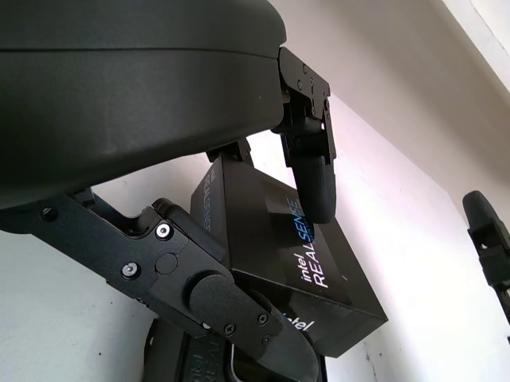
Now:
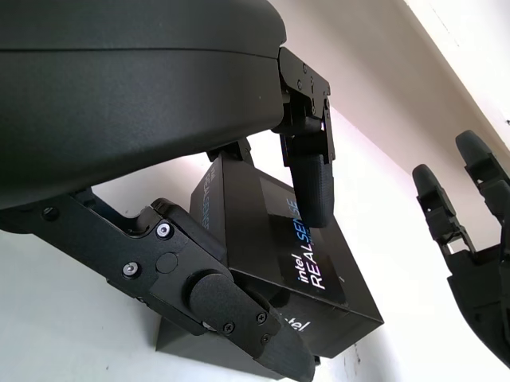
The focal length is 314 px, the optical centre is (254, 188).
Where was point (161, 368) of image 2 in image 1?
out of view
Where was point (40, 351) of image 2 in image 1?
out of view
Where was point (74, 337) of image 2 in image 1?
out of view
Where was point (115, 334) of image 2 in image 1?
out of view
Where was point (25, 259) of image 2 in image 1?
out of view
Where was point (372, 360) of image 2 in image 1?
out of view
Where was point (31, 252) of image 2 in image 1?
out of view
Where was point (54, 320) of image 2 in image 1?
out of view
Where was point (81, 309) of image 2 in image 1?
out of view
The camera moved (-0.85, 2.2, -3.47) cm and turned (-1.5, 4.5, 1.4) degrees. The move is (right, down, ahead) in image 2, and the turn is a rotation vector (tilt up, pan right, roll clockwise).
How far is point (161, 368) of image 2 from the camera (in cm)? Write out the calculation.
Match in image 1: out of view, so can't triangulate
Depth by eye ≈ 16.1 cm
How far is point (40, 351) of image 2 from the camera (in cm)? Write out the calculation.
Match in image 1: out of view, so can't triangulate
Depth by eye ≈ 13.3 cm
